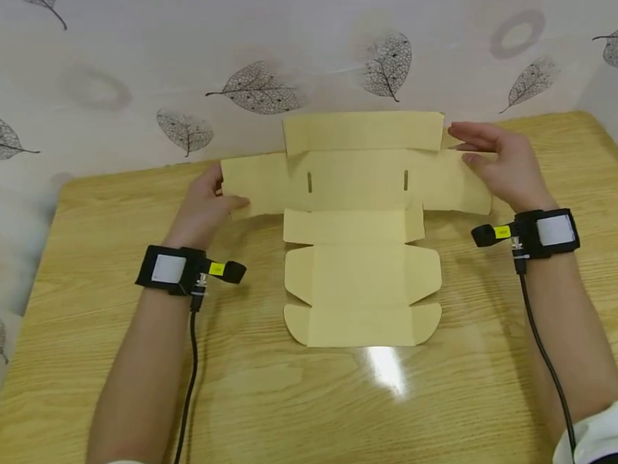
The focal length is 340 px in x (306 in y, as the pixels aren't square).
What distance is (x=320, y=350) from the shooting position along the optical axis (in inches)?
17.68

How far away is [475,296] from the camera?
0.456 meters

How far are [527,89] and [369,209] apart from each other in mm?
364

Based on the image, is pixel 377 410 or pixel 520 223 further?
pixel 377 410

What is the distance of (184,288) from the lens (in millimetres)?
406

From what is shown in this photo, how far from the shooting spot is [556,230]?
13.20 inches

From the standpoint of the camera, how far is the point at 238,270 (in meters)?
0.454

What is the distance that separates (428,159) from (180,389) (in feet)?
1.483

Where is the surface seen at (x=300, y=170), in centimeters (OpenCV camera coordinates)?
(-1.1, -10.0, 50.4)

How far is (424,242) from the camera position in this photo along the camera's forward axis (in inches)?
19.35

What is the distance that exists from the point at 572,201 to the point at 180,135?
64.8 cm

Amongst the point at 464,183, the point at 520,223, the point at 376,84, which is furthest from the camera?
the point at 376,84

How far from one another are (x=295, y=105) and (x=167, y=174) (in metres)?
0.276

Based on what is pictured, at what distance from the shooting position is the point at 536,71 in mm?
508

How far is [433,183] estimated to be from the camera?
0.485m

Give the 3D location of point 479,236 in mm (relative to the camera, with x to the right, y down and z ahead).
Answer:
(216, 6, 409)

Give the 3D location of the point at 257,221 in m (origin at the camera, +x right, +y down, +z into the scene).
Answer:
(-0.084, -0.020, 0.574)

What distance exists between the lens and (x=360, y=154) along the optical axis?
1.600 ft

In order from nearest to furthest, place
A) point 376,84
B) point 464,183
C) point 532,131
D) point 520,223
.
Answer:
point 520,223, point 464,183, point 376,84, point 532,131

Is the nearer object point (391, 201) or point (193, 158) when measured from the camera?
point (391, 201)

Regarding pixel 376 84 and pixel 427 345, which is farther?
pixel 376 84

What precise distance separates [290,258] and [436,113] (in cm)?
28.7

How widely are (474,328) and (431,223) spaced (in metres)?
0.185
